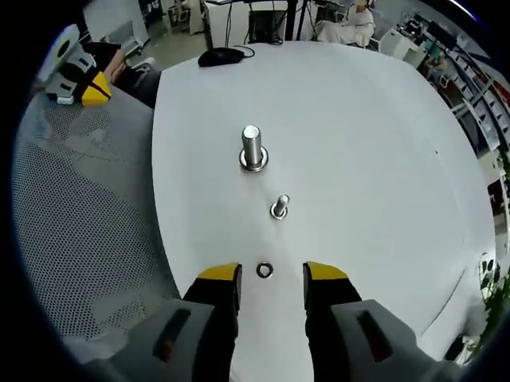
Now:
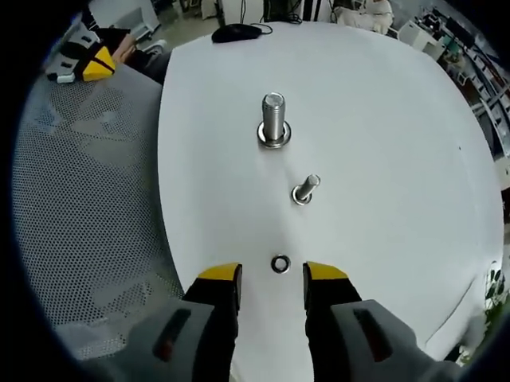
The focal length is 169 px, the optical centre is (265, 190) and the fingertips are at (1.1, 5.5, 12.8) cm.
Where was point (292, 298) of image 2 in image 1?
[285, 301]
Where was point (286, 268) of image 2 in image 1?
[269, 274]
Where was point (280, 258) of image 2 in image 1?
[264, 265]
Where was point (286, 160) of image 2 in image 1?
[265, 181]
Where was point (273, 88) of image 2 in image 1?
[252, 116]
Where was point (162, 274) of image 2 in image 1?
[158, 290]
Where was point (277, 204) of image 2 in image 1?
[258, 220]
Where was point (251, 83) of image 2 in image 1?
[234, 110]
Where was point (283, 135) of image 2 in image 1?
[261, 160]
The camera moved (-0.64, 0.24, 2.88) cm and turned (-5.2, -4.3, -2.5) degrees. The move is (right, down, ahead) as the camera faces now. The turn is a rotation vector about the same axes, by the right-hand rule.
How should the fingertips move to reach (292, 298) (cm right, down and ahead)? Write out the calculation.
Match in image 1: (285, 301)
Lens distortion: large, but it mostly cancels out here
Corrected for the turn = (285, 301) rotated by (5.2, 4.3, 2.5) degrees = (292, 282)
Disparity in y = 282 − 298 = -16 px
Pixels from centre = 282 − 190 = 92 px
Depth = (focal length × move down − pixels from centre × move ahead) ÷ disparity = (169 × 0.24 − 92 × 2.88) ÷ (-16) = (40.56 − 264.96) ÷ (-16) = -224.4 ÷ (-16) = 14.0 cm
Right of the camera ≈ 2.7 cm
Down from the camera ≈ 10.7 cm
Offset = (right, down, depth) − fingertips = (2.7, 10.7, 14.0) − (1.1, 5.5, 12.8) = (1.6, 5.2, 1.2) cm
Would the fingertips close on that exact spot? no
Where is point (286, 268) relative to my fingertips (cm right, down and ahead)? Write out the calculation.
Match in image 1: (269, 274)
Lens distortion: too large to triangulate
Depth ≈ 15.4 cm
Right of the camera ≈ 2.1 cm
Down from the camera ≈ 7.7 cm
Offset = (right, down, depth) − fingertips = (2.1, 7.7, 15.4) − (1.1, 5.5, 12.8) = (1.0, 2.2, 2.6) cm
Would the fingertips close on that exact spot? no
